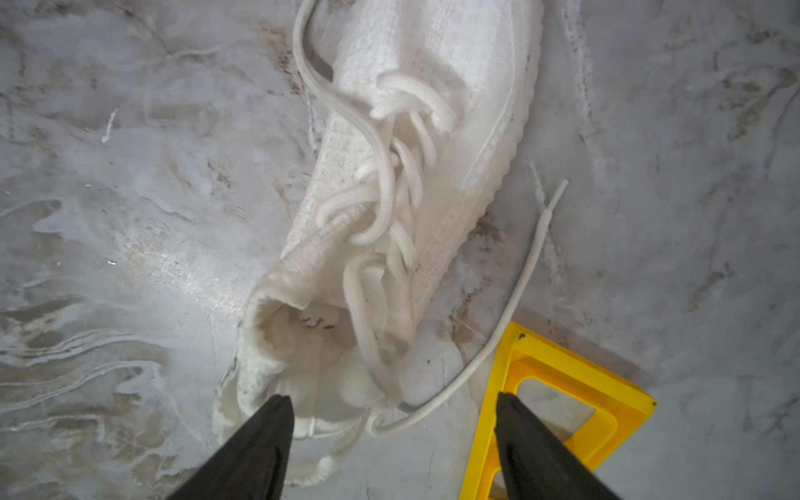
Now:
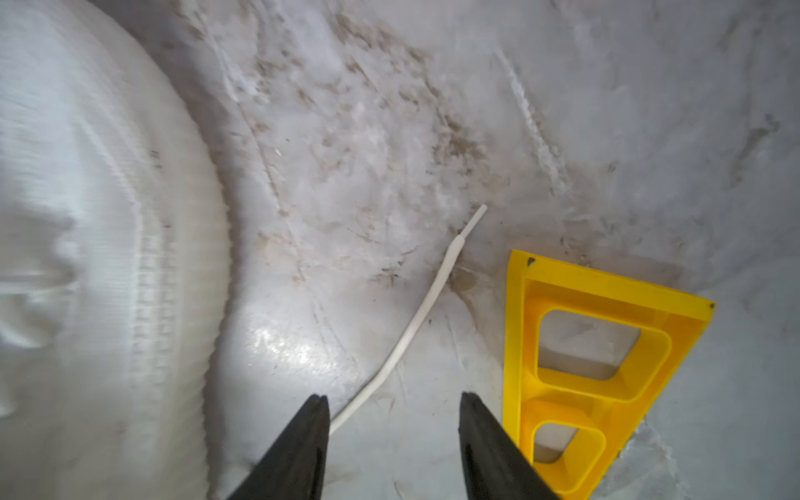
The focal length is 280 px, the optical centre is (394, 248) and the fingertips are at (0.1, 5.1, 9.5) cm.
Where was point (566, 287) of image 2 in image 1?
[545, 363]
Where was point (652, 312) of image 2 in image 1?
[607, 398]
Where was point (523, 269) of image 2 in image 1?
[514, 341]
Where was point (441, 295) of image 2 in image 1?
[443, 342]
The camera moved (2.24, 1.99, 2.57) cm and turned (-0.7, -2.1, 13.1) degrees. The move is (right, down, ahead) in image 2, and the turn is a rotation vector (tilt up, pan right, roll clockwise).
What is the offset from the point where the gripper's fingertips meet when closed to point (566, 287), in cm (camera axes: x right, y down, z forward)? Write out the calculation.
In image 1: (545, 363)
Lens distortion: small, but non-square pixels can throw off triangulation
Depth ≈ 12.9 cm
Right of the camera = (x − centre x) × depth / focal length = (566 − 394) × 12.9 / 280 = 7.9 cm
Down from the camera = (y − centre y) × depth / focal length = (287 − 248) × 12.9 / 280 = 1.8 cm
Offset = (right, down, depth) − fingertips = (7.9, 1.8, 12.9) − (0.1, 5.1, 9.5) = (7.8, -3.3, 3.4) cm
Between the fingers? no
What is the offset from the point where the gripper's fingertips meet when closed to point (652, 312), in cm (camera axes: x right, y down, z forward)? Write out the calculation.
In image 1: (607, 398)
Lens distortion: small, but non-square pixels can throw off triangulation
Depth ≈ 13.3 cm
Right of the camera = (x − centre x) × depth / focal length = (652 − 394) × 13.3 / 280 = 12.3 cm
Down from the camera = (y − centre y) × depth / focal length = (312 − 248) × 13.3 / 280 = 3.0 cm
Offset = (right, down, depth) − fingertips = (12.3, 3.0, 13.3) − (0.1, 5.1, 9.5) = (12.2, -2.1, 3.8) cm
Between the fingers? no
